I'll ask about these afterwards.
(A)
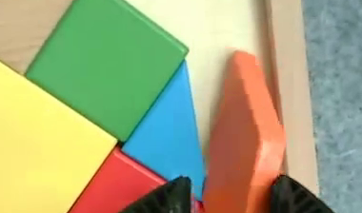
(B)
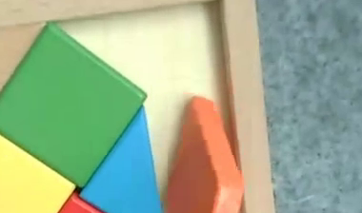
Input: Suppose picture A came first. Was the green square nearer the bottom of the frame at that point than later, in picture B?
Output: no
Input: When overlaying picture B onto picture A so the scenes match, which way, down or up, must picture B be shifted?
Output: up
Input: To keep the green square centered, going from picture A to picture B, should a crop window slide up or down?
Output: down
